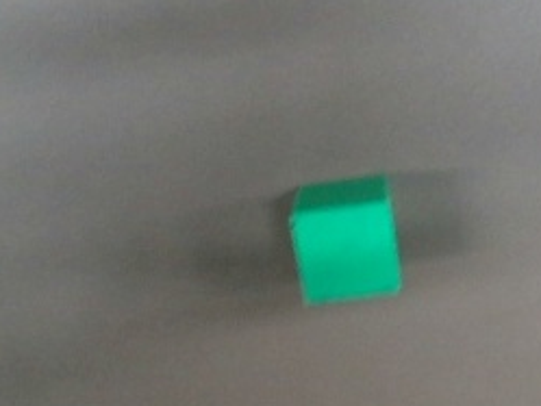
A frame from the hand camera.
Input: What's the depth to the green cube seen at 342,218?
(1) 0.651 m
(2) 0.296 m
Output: (2) 0.296 m
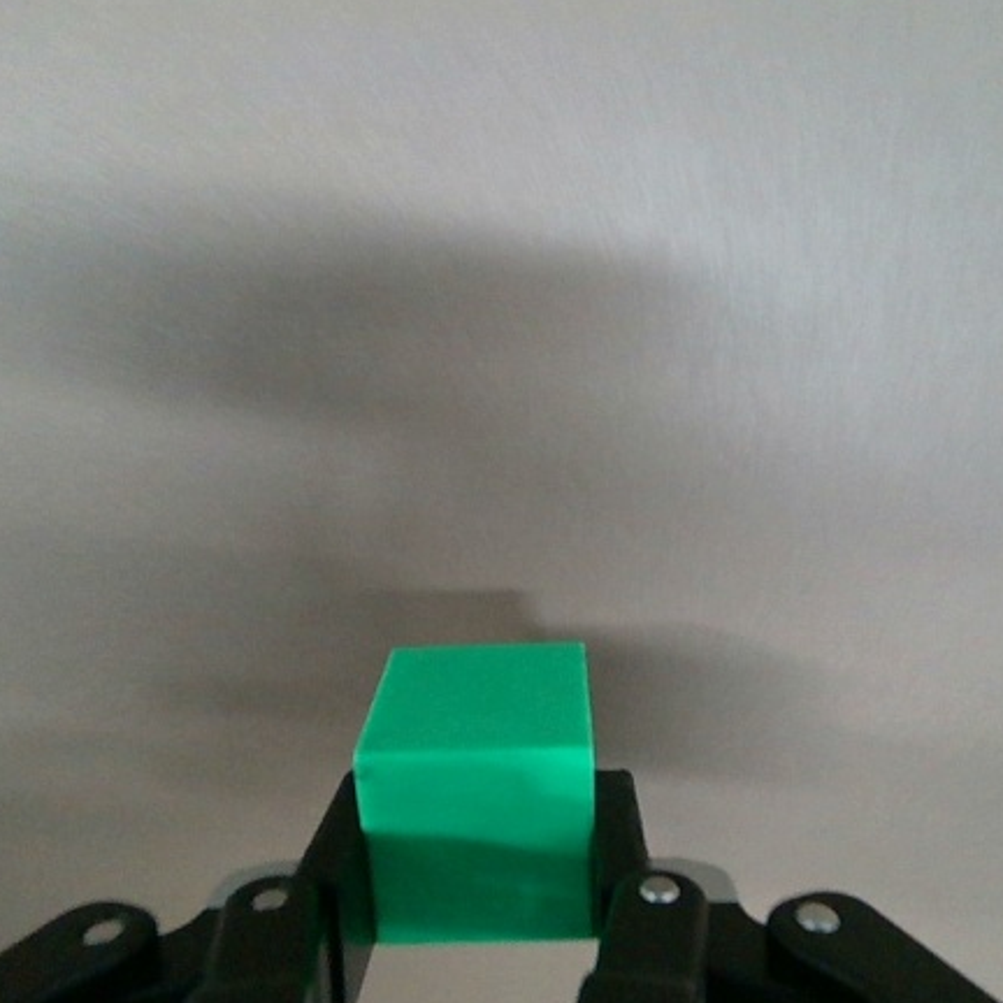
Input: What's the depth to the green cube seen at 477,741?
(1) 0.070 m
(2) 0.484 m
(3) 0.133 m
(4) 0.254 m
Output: (3) 0.133 m
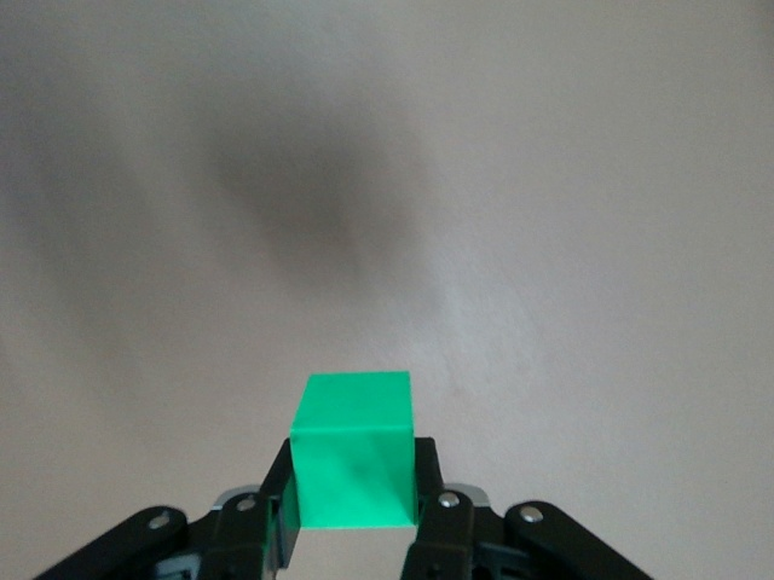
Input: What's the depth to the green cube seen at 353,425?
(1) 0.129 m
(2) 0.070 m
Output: (1) 0.129 m
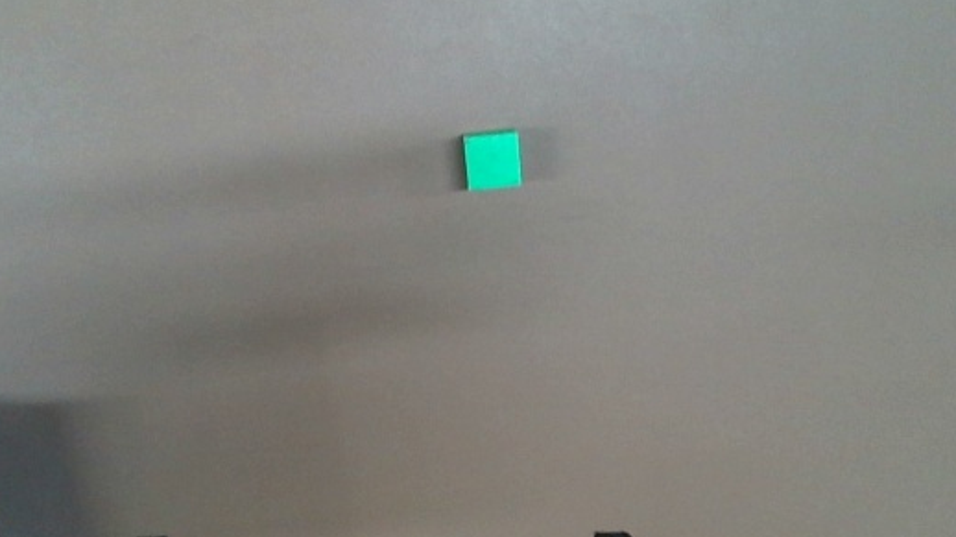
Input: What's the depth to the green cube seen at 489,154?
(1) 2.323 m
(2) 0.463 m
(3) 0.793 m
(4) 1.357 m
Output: (2) 0.463 m
